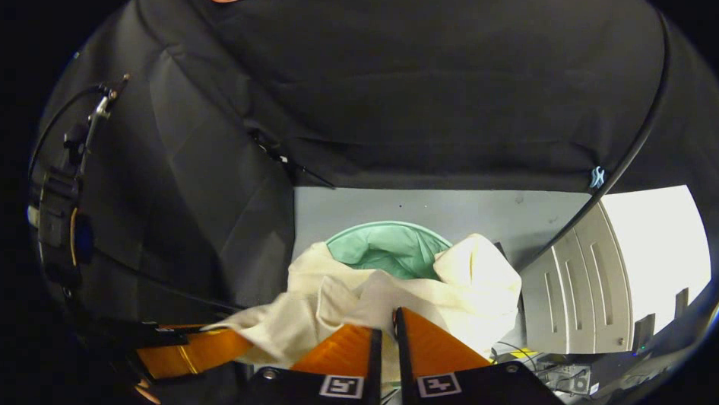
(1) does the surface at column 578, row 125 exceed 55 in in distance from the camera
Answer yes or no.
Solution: No.
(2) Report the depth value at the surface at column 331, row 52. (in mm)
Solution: About 572 mm.
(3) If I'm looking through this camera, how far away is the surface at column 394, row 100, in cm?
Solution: About 69.5 cm.
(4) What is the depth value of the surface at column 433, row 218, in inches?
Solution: About 40.5 in.
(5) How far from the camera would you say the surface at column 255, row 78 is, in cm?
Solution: About 66.6 cm.
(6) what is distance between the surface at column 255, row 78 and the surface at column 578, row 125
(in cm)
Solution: About 115.1 cm.
